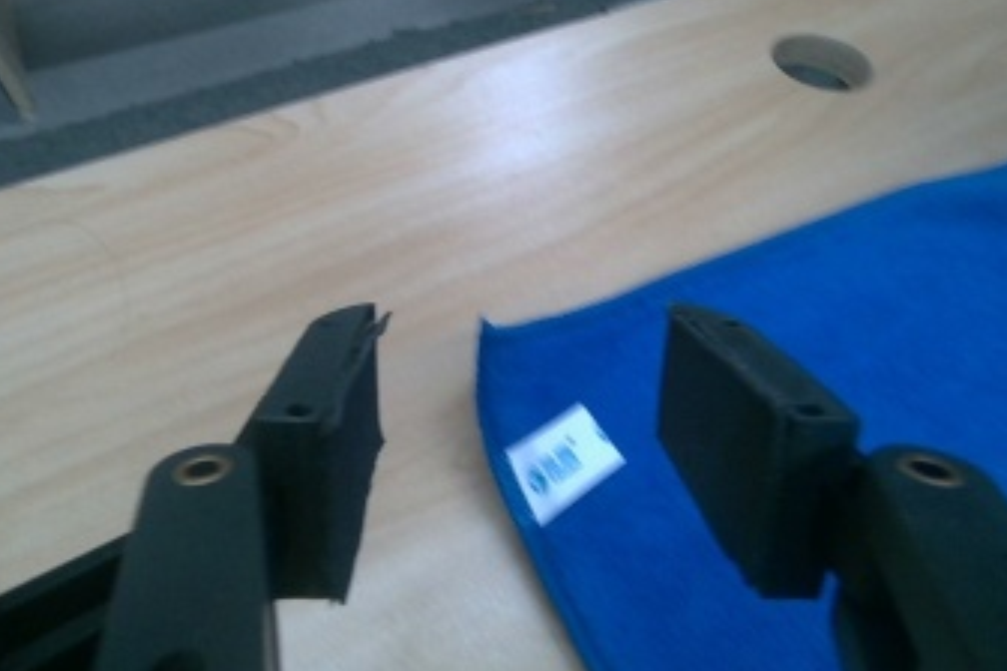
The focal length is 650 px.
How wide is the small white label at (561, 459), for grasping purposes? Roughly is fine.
Best guess: 2 cm.
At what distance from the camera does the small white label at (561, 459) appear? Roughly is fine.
19 cm.
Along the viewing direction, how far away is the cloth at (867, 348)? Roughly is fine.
22 cm or so.
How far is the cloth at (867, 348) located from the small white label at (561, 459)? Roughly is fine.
Just about 12 cm.
